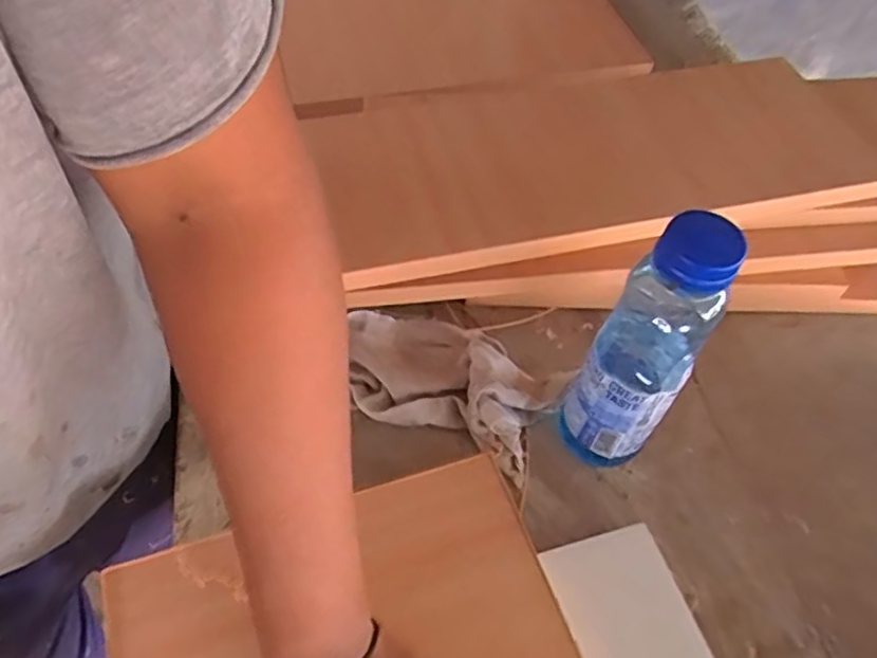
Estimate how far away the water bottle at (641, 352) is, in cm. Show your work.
Endpoints: (717, 213), (585, 461)
Physical size ~ 17.4 cm
Size in the image = sqrt((717 - 585)**2 + (461 - 213)**2) = 281 px
Focal length ~ 670 px
Depth = focal length * physical size / size in the image = 670 * 17.4 / 281 = 41.5 cm
